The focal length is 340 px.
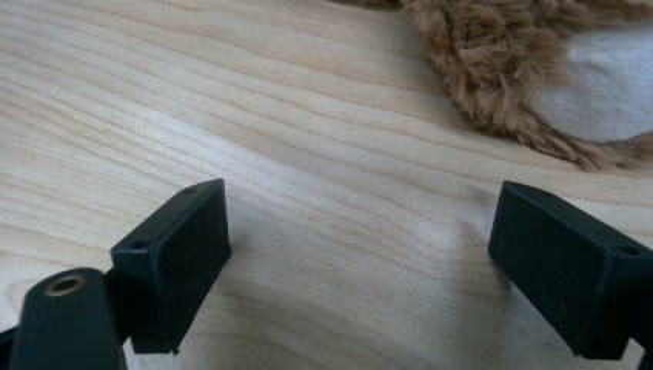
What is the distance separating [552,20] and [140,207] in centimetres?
12.5

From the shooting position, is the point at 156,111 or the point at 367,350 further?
the point at 156,111

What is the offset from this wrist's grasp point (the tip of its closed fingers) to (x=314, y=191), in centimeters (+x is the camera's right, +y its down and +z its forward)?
(-1.2, -0.6, -0.1)

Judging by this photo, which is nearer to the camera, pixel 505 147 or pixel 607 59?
pixel 607 59

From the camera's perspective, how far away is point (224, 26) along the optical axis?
0.149m

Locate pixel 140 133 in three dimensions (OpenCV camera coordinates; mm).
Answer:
(-68, -19, 123)

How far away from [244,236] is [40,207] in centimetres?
6.9

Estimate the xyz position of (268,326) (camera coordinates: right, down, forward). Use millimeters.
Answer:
(-16, 39, 93)

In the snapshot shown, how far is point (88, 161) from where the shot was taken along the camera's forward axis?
0.117m

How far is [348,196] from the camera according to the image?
11.0cm

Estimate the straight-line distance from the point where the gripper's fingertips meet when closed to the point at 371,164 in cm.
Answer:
1.8

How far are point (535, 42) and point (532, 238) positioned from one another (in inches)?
1.81

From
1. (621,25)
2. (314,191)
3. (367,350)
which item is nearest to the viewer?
(621,25)

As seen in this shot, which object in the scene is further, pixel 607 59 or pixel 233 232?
pixel 233 232

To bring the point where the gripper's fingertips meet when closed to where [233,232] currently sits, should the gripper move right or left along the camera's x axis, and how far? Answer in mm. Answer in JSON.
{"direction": "left", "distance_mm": 38}

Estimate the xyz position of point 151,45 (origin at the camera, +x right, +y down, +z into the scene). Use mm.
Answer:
(-75, -61, 144)

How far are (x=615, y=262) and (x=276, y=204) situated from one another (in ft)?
0.277

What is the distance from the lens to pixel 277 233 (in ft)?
0.344

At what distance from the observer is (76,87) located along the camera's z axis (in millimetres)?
133

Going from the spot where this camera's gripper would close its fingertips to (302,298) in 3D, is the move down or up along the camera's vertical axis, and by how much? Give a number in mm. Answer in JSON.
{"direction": "down", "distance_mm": 24}

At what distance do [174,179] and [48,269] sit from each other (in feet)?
0.146

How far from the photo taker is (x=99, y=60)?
140 millimetres

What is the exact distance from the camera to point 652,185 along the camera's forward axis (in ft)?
0.363

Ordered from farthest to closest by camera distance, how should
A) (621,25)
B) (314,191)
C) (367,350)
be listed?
(314,191) → (367,350) → (621,25)

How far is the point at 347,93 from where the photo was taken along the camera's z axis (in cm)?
13.0

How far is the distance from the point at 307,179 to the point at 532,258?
0.068 meters

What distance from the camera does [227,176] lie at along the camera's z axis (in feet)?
0.374
